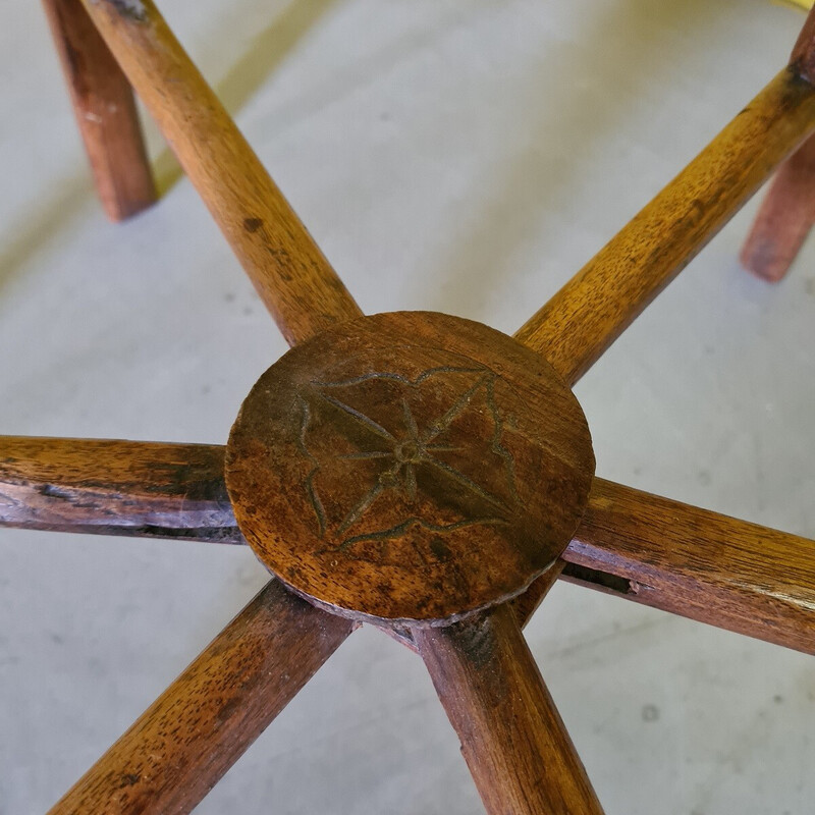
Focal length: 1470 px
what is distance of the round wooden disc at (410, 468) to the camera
21.9 in
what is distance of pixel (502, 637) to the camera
21.8 in
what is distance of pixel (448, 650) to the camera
21.7 in
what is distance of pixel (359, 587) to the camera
20.8 in
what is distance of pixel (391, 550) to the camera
21.2 in
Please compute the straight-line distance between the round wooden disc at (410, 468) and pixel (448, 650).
2.8 in
